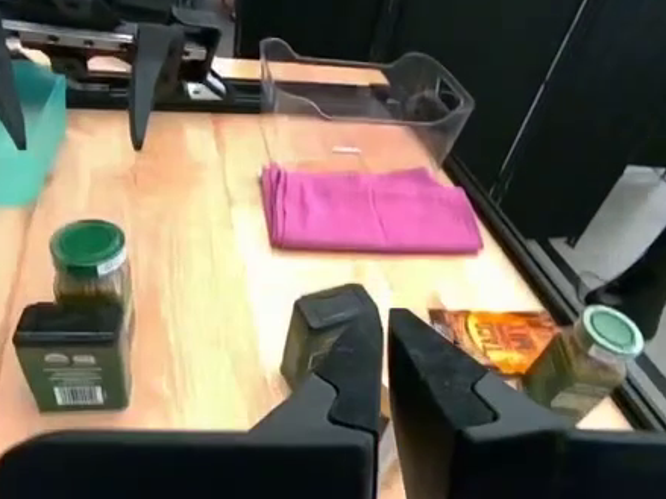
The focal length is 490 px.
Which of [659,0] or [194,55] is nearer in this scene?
[194,55]

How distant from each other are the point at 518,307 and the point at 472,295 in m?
0.049

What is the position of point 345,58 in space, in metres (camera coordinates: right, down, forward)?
(0.036, -0.558, 1.425)

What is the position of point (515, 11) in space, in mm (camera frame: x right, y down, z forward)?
(506, -662, 1347)

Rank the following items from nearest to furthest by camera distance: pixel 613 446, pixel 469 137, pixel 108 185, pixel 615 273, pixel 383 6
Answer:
pixel 613 446 → pixel 108 185 → pixel 383 6 → pixel 469 137 → pixel 615 273

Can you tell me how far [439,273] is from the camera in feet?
1.711

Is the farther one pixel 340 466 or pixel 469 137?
pixel 469 137

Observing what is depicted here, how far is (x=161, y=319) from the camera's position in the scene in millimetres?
412

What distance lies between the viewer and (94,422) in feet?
1.108

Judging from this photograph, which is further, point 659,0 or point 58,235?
point 659,0

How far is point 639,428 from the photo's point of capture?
416 mm

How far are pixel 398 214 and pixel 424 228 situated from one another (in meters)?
0.033

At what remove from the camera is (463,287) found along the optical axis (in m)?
0.512

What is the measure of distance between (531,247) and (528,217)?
1.541 meters

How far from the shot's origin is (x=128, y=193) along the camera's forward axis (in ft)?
1.708

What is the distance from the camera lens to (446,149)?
0.636 m

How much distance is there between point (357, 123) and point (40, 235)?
35.9cm

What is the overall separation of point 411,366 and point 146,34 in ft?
0.964

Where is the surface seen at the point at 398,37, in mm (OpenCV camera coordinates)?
(181, -590, 1353)

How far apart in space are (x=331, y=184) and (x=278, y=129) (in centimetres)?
9.0

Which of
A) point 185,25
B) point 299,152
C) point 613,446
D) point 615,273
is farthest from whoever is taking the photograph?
point 615,273

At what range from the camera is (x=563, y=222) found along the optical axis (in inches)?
81.05

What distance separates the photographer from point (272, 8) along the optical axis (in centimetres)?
133.5
